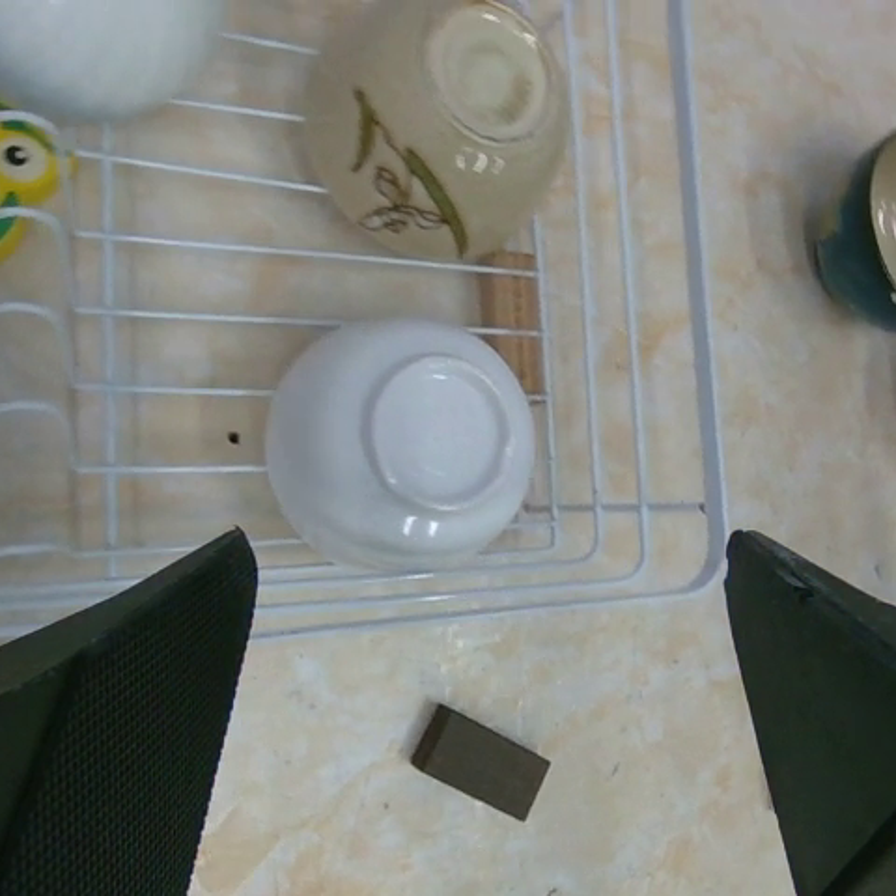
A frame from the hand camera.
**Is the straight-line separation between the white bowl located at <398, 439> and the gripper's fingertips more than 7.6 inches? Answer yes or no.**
No.

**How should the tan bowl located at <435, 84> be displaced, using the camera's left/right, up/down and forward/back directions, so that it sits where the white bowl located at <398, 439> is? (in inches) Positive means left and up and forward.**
0.5, -5.2, -0.3

